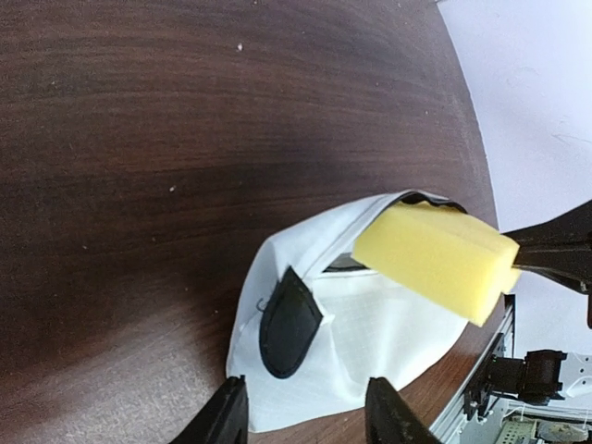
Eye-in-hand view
Suppose the photo fades out column by column, beginning on the left. Is the sponge located at <442, 253> gone before the middle of the picture?
1) no
2) yes
1
If a robot correctly reported which side of the sponge located at <442, 253> the white pouch located at <307, 314> is on, what did it report, left or right?
1) left
2) right
1
